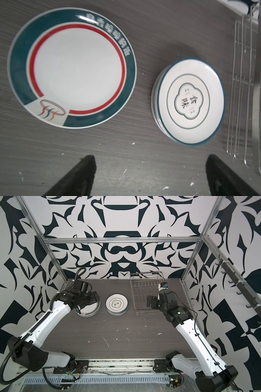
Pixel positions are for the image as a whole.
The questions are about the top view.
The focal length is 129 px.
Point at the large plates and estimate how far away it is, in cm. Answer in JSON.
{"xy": [71, 69], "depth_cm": 24.3}
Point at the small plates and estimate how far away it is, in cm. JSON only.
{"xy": [189, 103], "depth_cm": 31.4}
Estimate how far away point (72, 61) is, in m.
0.24
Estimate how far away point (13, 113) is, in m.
0.23
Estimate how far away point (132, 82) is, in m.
0.26
